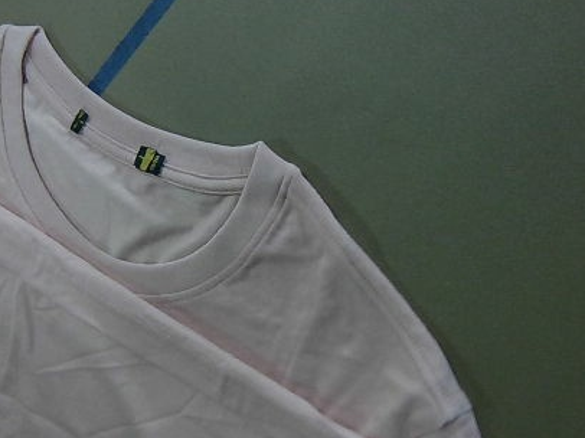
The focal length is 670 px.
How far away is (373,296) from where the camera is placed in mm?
304

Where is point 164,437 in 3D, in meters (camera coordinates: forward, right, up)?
(0.350, -0.067, -0.115)

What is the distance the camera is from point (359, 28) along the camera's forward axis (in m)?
0.302

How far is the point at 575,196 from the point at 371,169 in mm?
87

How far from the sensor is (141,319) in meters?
0.353

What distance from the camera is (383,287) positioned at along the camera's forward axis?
0.990ft

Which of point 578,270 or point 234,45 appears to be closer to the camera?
point 578,270

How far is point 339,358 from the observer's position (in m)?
0.311

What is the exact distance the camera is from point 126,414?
0.359 m

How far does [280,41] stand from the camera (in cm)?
31.7

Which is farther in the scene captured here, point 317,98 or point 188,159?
point 188,159

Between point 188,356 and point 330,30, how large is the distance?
17.6 centimetres

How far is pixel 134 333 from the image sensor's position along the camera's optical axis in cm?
35.5

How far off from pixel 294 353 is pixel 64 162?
0.547ft

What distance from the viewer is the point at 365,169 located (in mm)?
303

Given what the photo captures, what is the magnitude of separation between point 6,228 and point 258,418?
18.5cm

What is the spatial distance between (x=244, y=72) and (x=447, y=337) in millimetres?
157

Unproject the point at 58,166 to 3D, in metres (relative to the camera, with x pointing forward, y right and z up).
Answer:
(0.371, -0.130, 0.029)

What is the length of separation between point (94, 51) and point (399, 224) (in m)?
0.188

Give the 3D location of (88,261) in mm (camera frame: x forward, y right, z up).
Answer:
(365, -112, -23)

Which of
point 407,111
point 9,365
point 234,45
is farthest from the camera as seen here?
point 9,365

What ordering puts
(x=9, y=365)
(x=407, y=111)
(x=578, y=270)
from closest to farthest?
(x=578, y=270), (x=407, y=111), (x=9, y=365)

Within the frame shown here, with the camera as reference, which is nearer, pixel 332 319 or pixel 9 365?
pixel 332 319
